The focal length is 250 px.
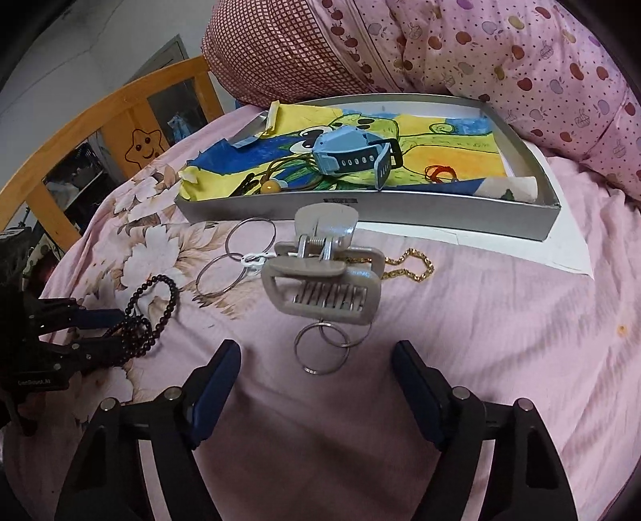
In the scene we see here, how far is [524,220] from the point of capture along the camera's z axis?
4.69 inches

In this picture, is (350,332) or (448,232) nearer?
(350,332)

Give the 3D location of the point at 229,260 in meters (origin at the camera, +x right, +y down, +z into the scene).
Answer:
(-0.067, -0.014, 0.183)

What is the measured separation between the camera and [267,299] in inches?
5.93

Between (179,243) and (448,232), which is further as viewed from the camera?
(179,243)

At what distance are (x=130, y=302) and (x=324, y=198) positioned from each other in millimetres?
180

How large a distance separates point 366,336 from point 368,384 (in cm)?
2.6

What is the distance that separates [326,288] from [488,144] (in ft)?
0.862

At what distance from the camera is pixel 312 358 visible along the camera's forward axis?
12.2 centimetres

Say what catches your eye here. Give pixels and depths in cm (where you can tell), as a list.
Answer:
- pink dotted quilt (501,60)
- wooden bed rail (104,116)
- gold chain (412,263)
- checked pillow (288,52)
- blue watch (352,153): 16.8 cm
- grey tray (440,216): 14.7 cm

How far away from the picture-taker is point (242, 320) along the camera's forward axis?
0.475 ft

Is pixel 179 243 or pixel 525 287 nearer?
pixel 525 287

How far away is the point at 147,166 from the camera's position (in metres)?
0.330

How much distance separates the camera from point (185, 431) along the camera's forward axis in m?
0.058

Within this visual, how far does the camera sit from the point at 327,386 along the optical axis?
4.38 inches

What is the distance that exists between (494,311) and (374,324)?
71 millimetres

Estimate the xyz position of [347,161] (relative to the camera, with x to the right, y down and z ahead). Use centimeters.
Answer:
(2.4, -9.2, 17.6)

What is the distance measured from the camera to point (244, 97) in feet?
1.476
